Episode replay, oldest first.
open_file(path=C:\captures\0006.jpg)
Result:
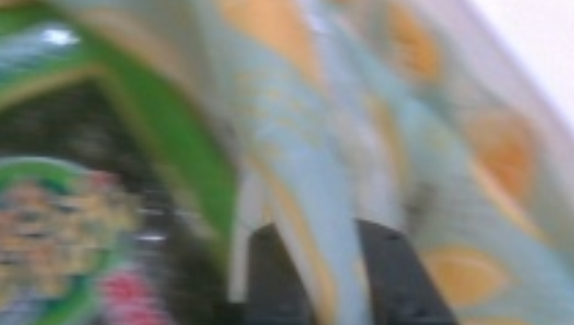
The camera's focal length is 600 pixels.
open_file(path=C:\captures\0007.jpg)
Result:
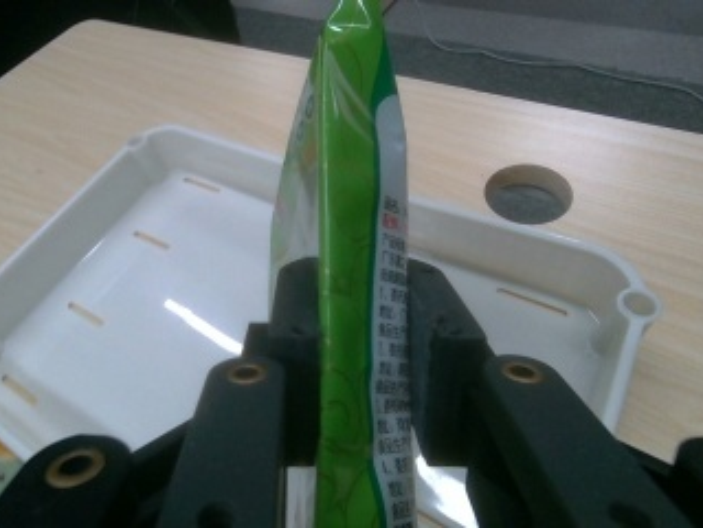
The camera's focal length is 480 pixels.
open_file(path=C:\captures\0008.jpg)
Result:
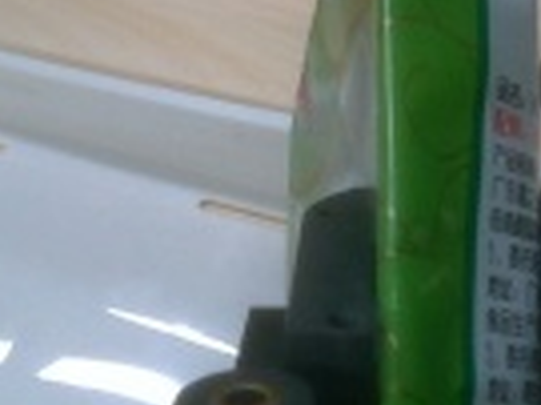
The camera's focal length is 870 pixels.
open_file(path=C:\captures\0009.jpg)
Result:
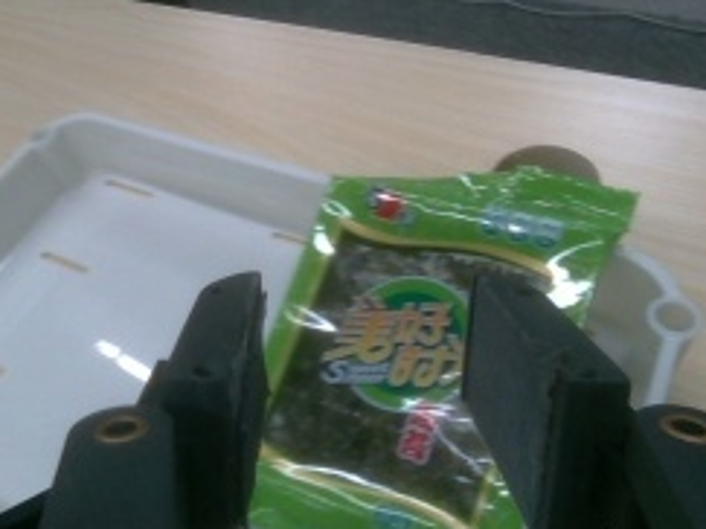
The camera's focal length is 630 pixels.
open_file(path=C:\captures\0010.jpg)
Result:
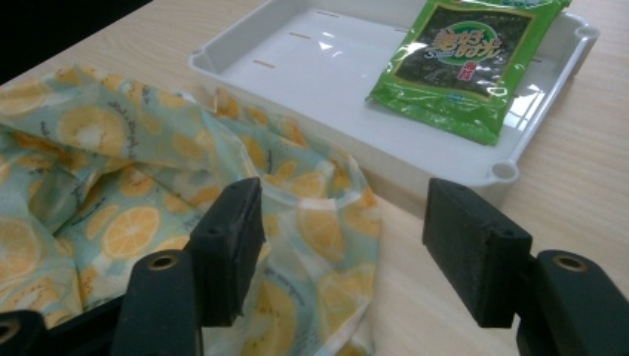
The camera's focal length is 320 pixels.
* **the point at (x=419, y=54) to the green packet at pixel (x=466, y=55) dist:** 0.040 metres
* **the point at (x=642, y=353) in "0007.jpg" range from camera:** 0.243 metres
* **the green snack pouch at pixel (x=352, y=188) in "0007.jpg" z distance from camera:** 0.081 metres
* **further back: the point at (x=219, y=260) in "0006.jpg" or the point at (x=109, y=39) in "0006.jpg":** the point at (x=109, y=39) in "0006.jpg"
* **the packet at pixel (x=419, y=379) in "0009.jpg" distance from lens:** 0.226 metres
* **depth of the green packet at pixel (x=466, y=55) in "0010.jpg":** 0.272 metres
